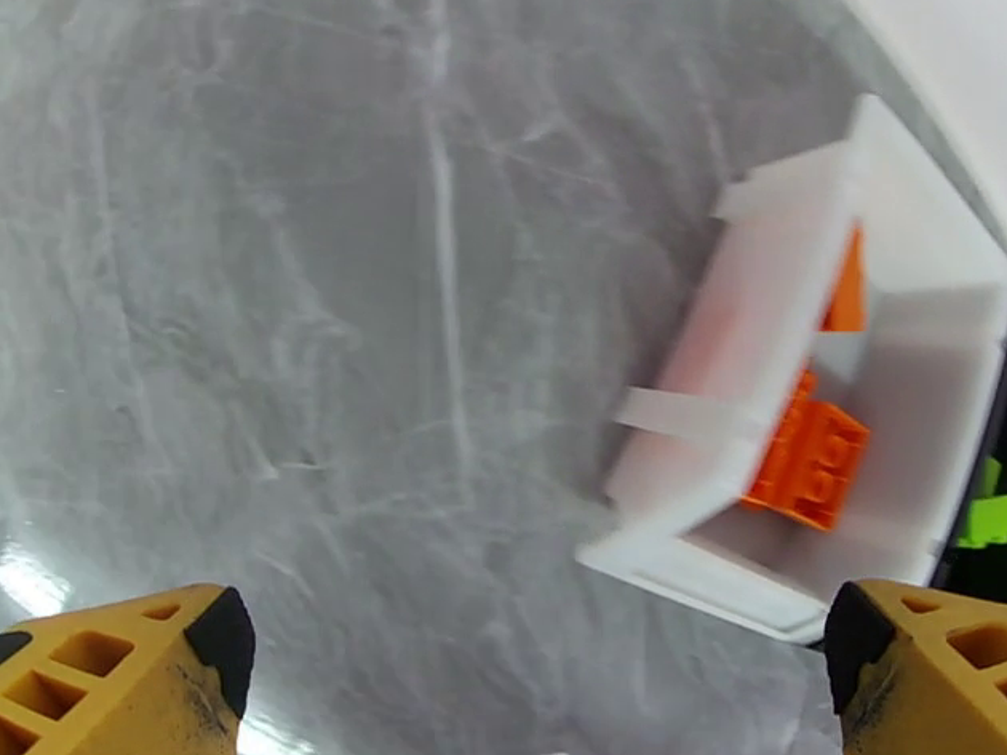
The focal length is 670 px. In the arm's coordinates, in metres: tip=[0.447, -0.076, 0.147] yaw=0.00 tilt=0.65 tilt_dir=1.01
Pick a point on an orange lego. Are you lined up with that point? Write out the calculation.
Orange lego: at (844, 315)
Spot straight below the gripper: (395, 468)
Offset right in the picture: about 0.169 m
Offset up in the picture: about 0.052 m
Picture right, in the arm's axes = (cos(yaw), sin(yaw)) = (cos(0.00), sin(0.00)) = (1.000, 0.000)
Picture up, in the arm's axes = (-sin(yaw), cos(yaw)) = (0.000, 1.000)
Move = offset right * picture right + offset up * picture up = 0.169 * (1.000, 0.000) + 0.052 * (0.000, 1.000) = (0.169, 0.052) m
Goal = tip + move = (0.447, -0.076) + (0.169, 0.052) = (0.616, -0.024) m
Distance to move = sqrt(0.169^2 + 0.052^2) = 0.177 m
Lined up (within 0.02 m)? 0.177 >= 0.02, so no
